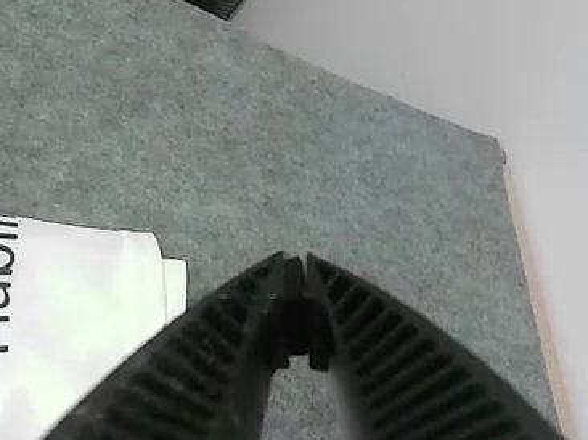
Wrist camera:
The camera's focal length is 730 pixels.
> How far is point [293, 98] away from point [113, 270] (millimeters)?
201 millimeters
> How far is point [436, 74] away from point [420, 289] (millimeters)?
272 millimeters
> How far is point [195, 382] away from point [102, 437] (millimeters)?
15 millimeters
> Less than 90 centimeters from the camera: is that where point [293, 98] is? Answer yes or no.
yes
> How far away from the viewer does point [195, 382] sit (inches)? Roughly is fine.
4 inches
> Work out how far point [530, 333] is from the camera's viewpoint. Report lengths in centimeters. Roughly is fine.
54 centimeters
